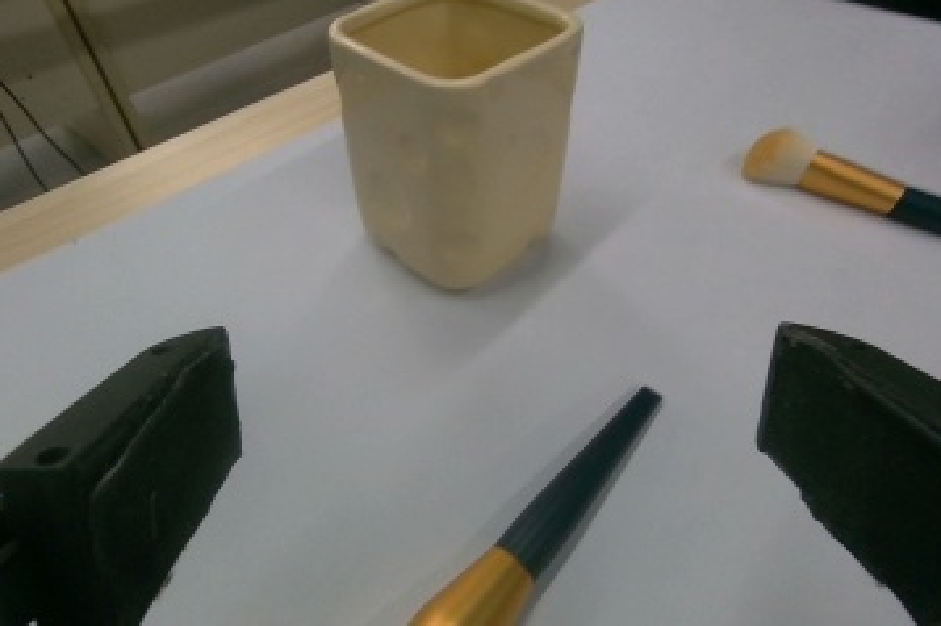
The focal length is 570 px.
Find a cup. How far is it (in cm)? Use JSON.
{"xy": [456, 64], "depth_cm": 27.3}
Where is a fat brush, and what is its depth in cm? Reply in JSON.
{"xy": [784, 161], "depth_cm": 31.0}
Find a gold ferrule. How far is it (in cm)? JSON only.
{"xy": [837, 180], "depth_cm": 30.3}
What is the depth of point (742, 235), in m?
0.297
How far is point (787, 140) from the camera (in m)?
0.309
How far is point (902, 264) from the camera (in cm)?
27.9
